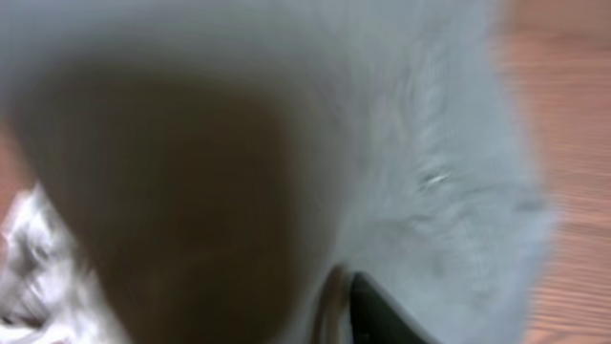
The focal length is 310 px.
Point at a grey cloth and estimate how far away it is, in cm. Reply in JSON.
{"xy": [272, 139], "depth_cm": 27.2}
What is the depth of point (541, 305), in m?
0.26
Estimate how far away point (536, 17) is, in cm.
25.2
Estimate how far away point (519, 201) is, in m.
0.27
